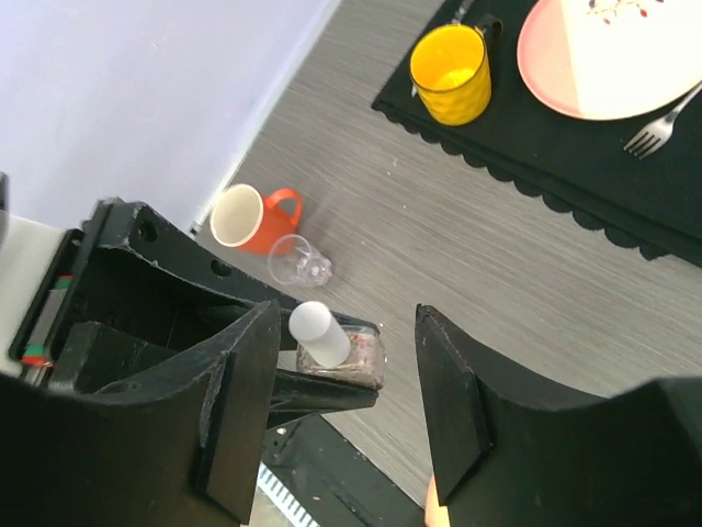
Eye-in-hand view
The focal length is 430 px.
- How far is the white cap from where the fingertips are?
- 0.011 m from the fingertips.
